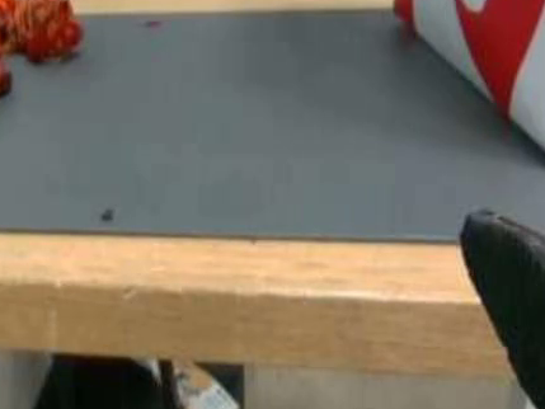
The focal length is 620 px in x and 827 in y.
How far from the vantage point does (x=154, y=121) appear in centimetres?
32.0

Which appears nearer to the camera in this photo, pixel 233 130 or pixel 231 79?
pixel 233 130

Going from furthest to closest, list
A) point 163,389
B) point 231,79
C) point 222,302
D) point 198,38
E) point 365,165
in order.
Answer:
point 163,389
point 198,38
point 231,79
point 365,165
point 222,302

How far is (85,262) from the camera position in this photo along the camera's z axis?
0.660ft

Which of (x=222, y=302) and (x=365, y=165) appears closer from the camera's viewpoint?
(x=222, y=302)

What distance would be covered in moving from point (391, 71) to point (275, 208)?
7.67 inches

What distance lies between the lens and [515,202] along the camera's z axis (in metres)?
0.250

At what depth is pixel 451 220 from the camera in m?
0.236

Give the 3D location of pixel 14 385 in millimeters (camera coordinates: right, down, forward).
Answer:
(-490, 261, 1106)

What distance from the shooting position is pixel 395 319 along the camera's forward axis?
0.194 meters

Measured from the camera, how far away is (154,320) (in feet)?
0.634

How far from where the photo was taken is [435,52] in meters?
0.447

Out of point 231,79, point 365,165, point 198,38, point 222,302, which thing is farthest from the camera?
point 198,38

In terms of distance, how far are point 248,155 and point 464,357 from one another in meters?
0.121

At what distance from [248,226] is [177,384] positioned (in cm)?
111.3

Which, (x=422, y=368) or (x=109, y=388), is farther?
(x=109, y=388)

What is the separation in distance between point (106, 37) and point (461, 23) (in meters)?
0.272

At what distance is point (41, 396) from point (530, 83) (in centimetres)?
116.6

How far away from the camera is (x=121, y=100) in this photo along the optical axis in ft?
1.145

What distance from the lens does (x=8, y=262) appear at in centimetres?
19.9

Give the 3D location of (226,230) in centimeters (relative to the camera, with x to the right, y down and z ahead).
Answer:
(-1.7, 0.7, 22.3)

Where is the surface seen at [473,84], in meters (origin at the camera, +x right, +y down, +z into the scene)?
(0.111, -0.051, 0.377)

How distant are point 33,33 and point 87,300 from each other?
0.938ft
